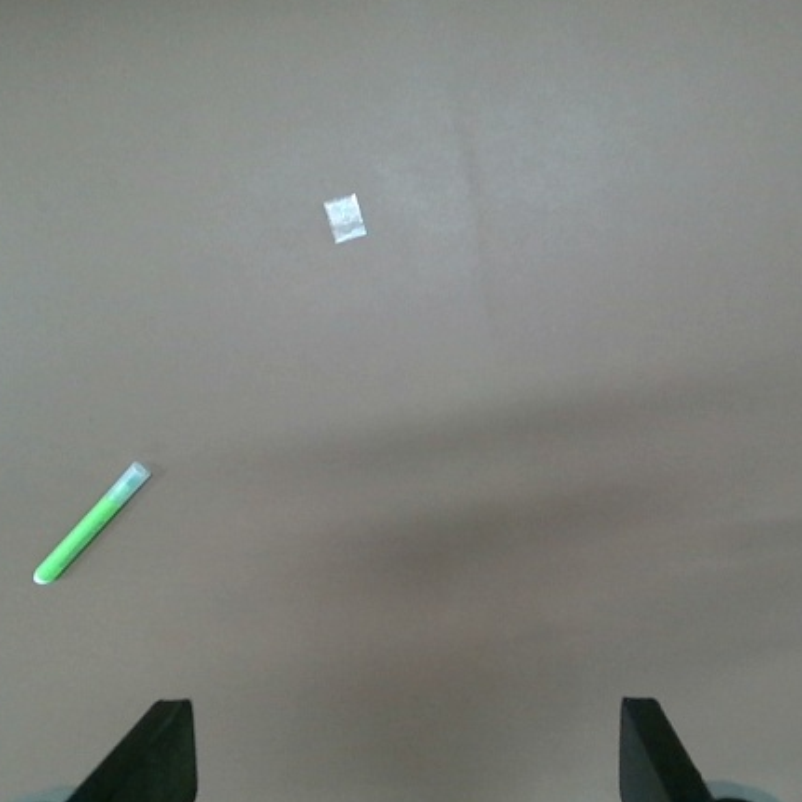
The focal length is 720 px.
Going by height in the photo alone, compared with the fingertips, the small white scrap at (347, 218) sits higher.
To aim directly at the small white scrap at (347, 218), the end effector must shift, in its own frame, up.
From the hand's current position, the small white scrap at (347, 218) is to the left.
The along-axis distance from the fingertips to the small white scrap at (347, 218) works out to 37.4 cm.
